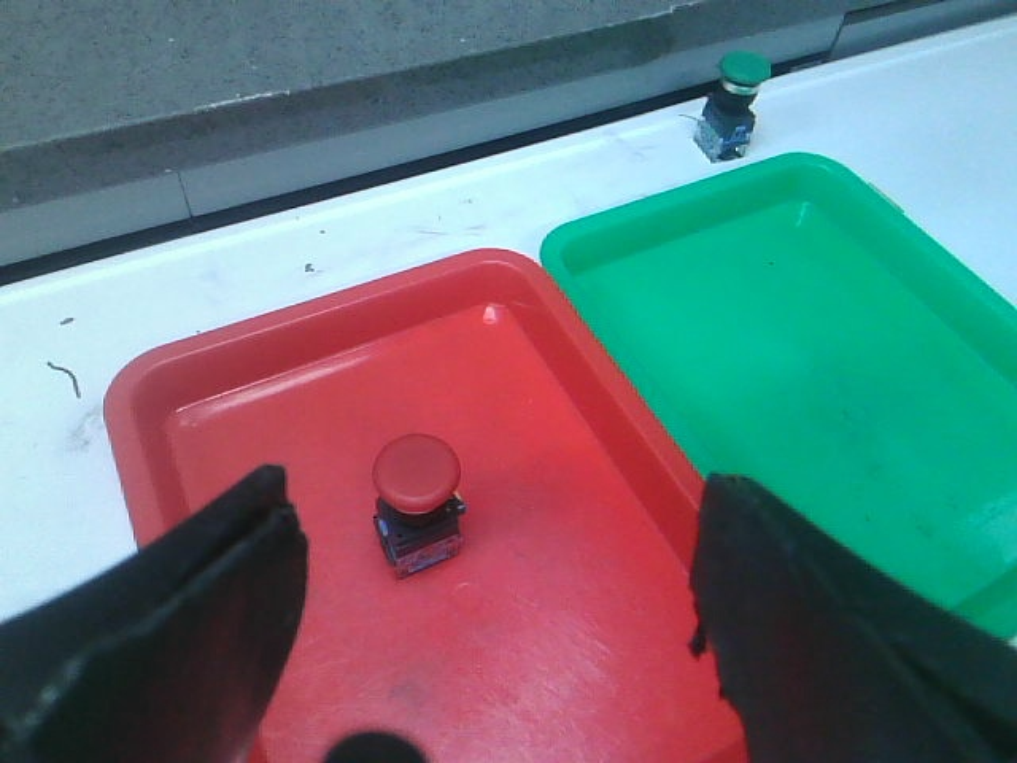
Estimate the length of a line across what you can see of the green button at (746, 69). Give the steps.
Real size: about 3.7 cm
Opposite edges: (720, 69), (769, 69)
Size in the image = 769 - 720 = 49 px
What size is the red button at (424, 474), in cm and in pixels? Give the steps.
Real size: about 3.7 cm
Opposite edges: (374, 474), (460, 474)
Size in the image = 460 - 374 = 86 px
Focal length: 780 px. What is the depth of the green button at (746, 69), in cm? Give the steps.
Depth = focal length * real size / size in the image = 780 * 3.7 / 49 = 58.9 cm
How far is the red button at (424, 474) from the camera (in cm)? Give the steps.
Depth = focal length * real size / size in the image = 780 * 3.7 / 86 = 33.6 cm
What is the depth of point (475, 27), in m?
0.548
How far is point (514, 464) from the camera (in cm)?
43.2
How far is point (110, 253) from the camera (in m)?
0.520
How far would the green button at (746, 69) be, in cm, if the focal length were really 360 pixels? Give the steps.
Depth = focal length * real size / size in the image = 360 * 3.7 / 49 = 27.2 cm
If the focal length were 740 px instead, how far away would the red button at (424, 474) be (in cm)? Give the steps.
Depth = focal length * real size / size in the image = 740 * 3.7 / 86 = 31.8 cm
